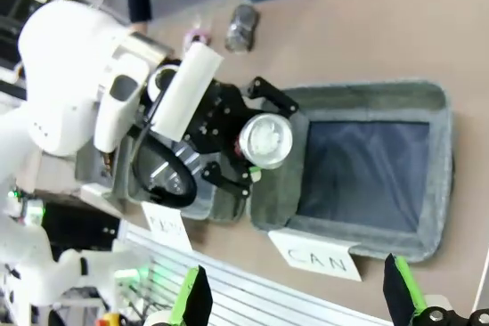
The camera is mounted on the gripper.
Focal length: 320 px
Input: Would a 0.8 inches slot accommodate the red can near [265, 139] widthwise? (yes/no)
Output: no
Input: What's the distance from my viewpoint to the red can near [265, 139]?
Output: roughly 11.7 inches
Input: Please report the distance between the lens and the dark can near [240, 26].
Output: roughly 25.5 inches
